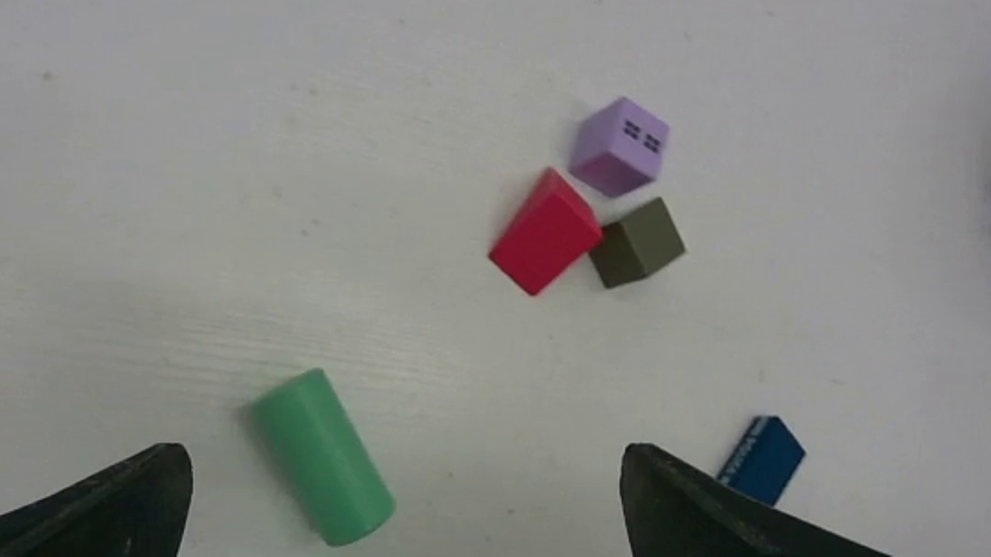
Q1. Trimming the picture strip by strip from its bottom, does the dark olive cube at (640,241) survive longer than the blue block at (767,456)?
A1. yes

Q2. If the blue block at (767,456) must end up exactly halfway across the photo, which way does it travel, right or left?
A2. left

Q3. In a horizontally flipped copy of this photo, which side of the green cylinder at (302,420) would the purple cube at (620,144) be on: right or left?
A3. left

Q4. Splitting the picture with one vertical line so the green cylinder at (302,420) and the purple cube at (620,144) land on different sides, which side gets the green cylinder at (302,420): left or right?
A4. left

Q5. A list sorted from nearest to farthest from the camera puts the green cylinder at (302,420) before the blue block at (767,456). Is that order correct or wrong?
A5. correct

